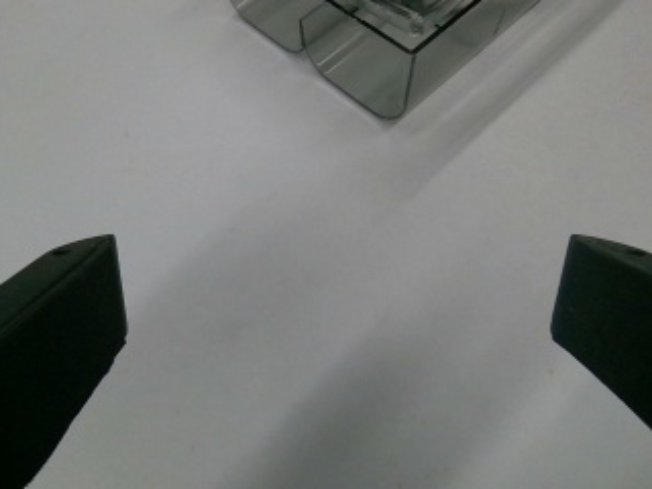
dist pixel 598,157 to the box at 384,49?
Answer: 10.0 centimeters.
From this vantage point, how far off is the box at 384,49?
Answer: 16.2 centimeters.
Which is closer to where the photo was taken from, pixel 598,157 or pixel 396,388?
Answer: Pixel 396,388.
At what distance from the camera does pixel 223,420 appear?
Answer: 15.0 centimeters.
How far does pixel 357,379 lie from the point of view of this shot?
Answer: 15.4 centimeters.
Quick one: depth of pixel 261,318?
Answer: 16.4 centimeters.
